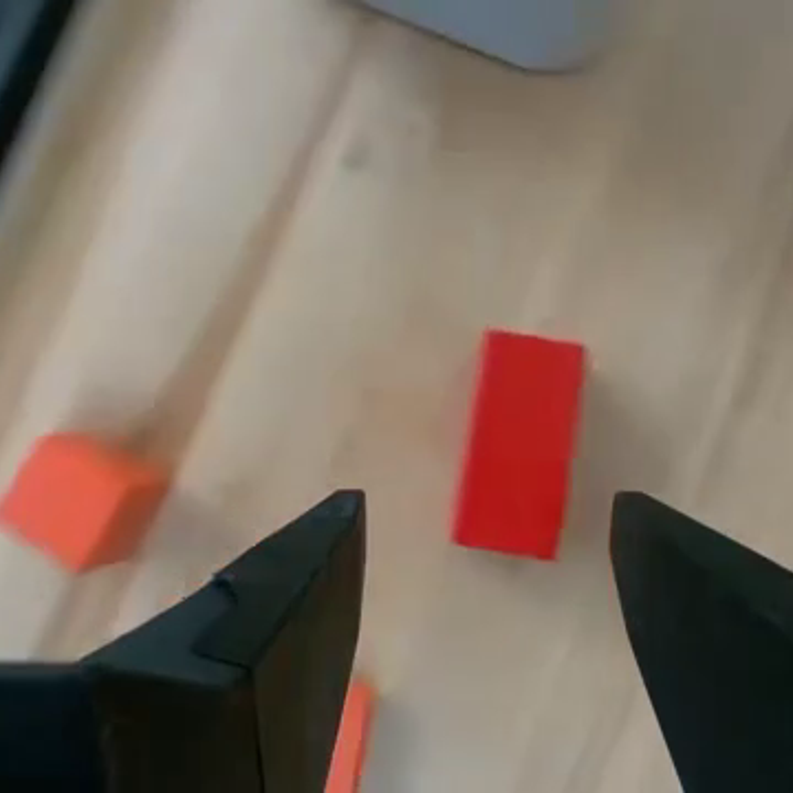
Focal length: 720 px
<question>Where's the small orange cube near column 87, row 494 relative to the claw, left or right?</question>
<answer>Left</answer>
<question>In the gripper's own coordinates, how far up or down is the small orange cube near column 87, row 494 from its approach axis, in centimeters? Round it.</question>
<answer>Down 4 centimeters</answer>
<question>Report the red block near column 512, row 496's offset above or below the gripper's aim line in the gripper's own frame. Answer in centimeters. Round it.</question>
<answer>Down 4 centimeters</answer>
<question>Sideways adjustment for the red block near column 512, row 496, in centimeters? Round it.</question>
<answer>Right 1 centimeter</answer>
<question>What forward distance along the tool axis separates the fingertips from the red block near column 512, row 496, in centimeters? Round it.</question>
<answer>Around 8 centimeters</answer>
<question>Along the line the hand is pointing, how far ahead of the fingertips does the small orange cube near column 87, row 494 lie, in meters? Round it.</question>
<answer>Around 0.08 meters</answer>
